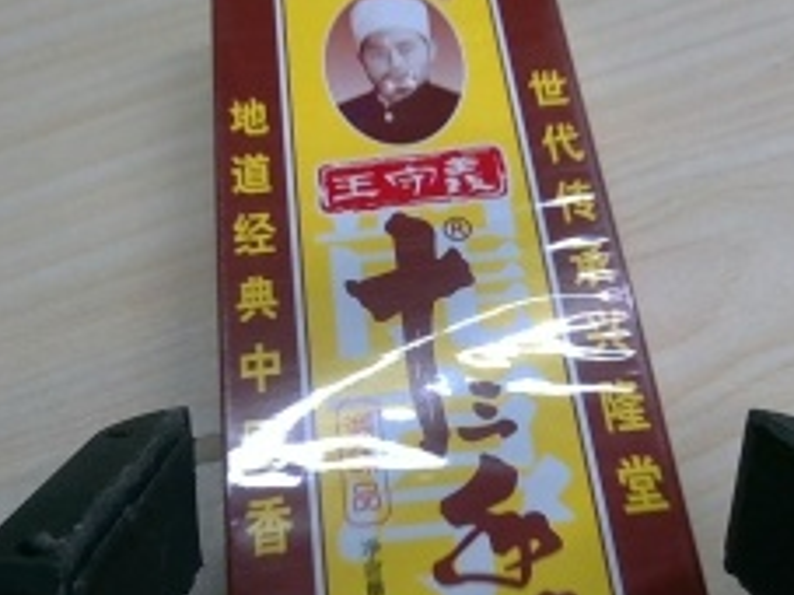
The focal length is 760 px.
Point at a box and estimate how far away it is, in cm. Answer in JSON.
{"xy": [463, 537], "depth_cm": 9.6}
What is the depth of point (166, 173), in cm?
14.4
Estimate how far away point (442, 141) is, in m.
0.116
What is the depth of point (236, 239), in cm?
11.1
